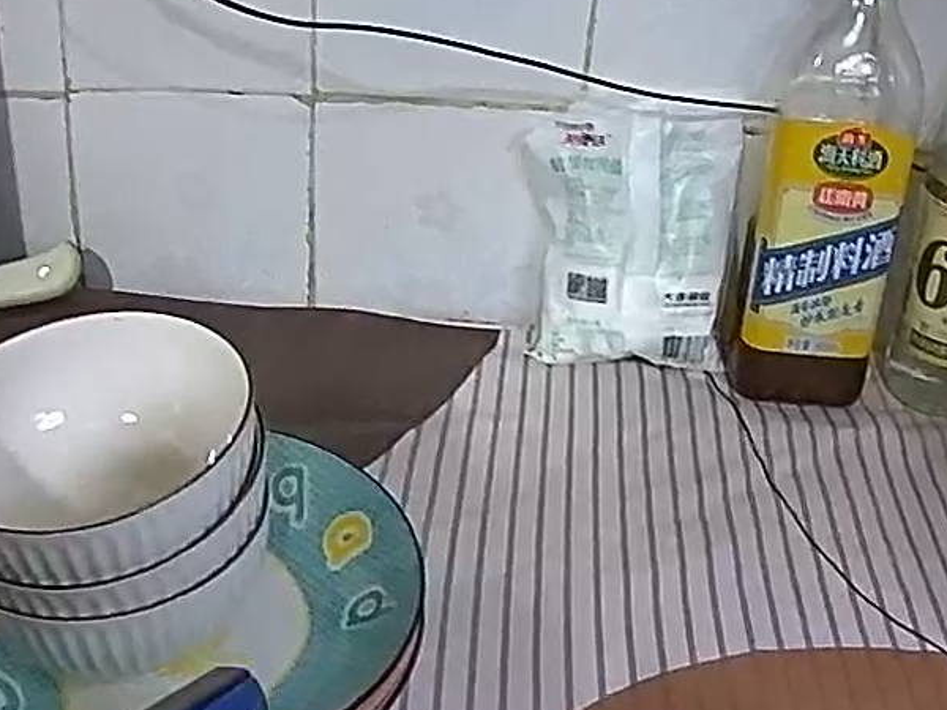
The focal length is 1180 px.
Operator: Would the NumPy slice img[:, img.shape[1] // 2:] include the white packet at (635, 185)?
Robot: yes
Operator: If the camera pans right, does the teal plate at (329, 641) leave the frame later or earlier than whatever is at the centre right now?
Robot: earlier
